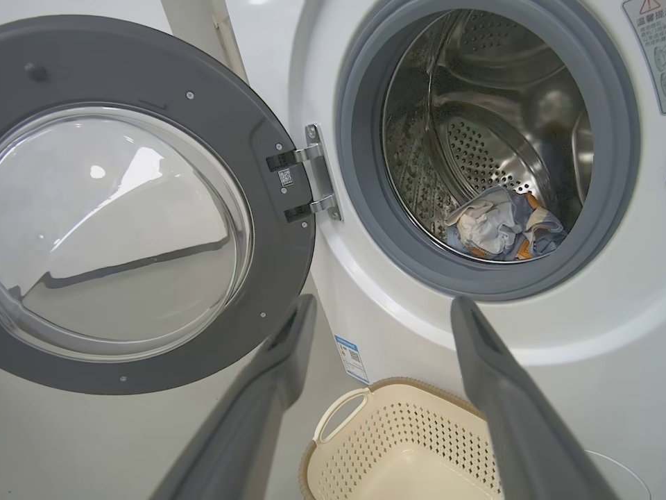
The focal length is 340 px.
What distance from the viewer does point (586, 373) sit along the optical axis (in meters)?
0.30

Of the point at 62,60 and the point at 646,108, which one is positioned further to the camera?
the point at 62,60

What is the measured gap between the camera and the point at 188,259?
427mm

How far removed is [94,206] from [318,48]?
0.29m

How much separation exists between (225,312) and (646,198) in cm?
47.3

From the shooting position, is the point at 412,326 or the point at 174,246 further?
the point at 412,326

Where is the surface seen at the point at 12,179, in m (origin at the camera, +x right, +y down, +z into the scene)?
(-0.309, -0.068, 0.348)

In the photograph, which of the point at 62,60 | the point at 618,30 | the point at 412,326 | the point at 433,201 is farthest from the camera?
the point at 433,201

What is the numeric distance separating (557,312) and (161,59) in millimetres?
484

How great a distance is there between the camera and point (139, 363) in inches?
18.18

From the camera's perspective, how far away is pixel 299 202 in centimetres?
46.5

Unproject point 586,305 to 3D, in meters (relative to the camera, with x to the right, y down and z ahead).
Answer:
(0.241, 0.053, 0.294)

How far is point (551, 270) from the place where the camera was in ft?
1.00

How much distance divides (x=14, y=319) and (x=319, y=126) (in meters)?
0.40

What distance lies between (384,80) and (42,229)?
39.7cm

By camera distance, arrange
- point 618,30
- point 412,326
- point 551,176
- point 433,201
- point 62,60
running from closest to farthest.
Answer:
point 618,30, point 62,60, point 412,326, point 551,176, point 433,201

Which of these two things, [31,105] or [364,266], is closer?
[31,105]

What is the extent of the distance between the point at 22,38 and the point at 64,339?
308 millimetres

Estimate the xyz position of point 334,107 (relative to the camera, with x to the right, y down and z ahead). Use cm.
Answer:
(0.2, -17.1, 41.1)

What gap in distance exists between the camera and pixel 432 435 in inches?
19.48

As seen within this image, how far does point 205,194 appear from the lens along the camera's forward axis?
40.9 cm

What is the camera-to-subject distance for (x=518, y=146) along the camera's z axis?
21.98 inches

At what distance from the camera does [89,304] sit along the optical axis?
0.40 m
